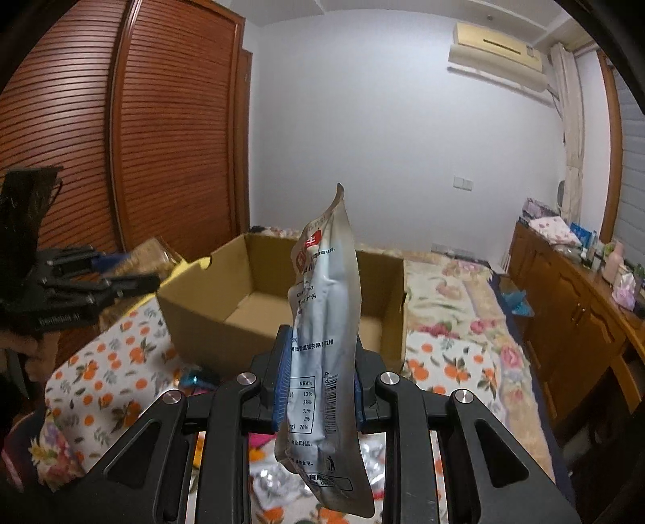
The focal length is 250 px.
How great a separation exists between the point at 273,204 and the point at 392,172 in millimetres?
1170

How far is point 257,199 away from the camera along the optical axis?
2.40 metres

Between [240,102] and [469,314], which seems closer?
[469,314]

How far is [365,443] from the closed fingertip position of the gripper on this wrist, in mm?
206

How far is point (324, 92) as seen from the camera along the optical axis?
1.74 meters

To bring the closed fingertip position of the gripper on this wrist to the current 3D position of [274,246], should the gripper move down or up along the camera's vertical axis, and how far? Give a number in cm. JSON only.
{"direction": "up", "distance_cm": 7.6}

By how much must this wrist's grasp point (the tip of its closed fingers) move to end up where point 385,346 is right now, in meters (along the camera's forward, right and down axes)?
(0.193, 0.095, 0.074)

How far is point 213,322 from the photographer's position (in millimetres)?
245

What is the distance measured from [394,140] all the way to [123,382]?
2.13 metres

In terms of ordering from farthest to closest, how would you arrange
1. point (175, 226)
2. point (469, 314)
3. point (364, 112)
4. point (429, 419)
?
point (364, 112) > point (175, 226) > point (469, 314) > point (429, 419)

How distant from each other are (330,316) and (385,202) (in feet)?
6.84

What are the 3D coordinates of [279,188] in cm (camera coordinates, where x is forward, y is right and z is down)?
(226.9, -34.7, -74.4)

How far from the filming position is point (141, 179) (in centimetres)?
72.2

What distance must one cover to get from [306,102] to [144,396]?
2.26 meters

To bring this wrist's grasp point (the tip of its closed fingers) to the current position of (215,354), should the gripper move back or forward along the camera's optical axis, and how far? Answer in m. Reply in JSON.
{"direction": "forward", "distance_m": 0.150}

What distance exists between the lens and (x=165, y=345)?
0.35m

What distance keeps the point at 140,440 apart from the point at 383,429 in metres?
0.07

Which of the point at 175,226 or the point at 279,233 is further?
the point at 279,233

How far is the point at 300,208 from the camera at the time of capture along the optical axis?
90.57 inches

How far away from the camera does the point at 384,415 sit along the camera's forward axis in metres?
0.06

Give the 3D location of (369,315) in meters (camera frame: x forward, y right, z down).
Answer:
(0.455, 0.100, 0.091)

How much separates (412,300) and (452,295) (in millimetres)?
229

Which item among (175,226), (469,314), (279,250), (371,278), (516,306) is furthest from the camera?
(516,306)

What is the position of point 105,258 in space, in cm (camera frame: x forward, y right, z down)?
(17.0, -19.7, -0.8)

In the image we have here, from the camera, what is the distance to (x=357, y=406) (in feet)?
0.23

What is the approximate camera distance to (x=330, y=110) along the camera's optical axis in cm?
180.0

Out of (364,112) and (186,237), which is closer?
(186,237)
